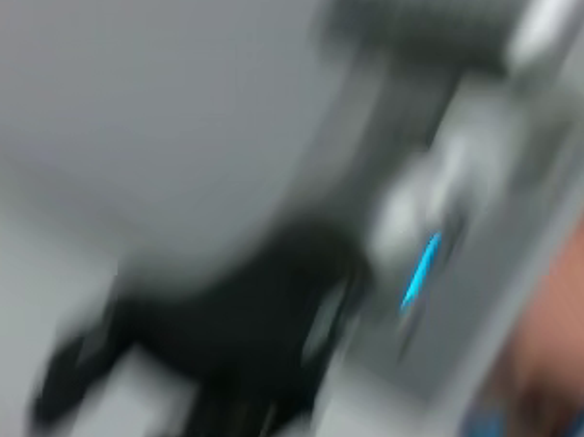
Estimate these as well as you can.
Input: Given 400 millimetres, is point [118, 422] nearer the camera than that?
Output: no
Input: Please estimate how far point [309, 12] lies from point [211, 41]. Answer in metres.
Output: 0.070 metres
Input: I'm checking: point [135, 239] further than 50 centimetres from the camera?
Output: yes
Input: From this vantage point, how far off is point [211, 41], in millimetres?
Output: 817 millimetres
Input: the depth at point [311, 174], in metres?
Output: 0.847 metres
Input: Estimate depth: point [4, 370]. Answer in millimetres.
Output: 593 millimetres
